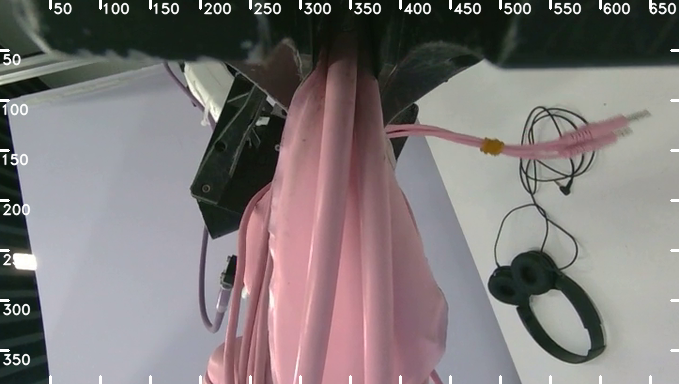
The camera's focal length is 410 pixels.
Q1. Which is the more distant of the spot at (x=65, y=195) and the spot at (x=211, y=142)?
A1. The spot at (x=65, y=195)

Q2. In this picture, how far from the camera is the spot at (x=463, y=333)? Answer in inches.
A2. 36.0 inches

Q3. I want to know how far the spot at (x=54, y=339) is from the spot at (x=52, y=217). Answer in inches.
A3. 10.3 inches

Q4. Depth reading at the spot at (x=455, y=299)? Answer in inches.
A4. 36.4 inches

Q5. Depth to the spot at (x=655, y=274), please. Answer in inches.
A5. 19.0 inches

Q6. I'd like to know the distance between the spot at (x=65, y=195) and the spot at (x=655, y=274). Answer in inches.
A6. 41.9 inches

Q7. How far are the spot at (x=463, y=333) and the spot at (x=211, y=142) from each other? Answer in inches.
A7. 31.6 inches

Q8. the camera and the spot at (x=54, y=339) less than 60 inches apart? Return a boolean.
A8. True

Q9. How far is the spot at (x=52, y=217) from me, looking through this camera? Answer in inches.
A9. 34.3 inches

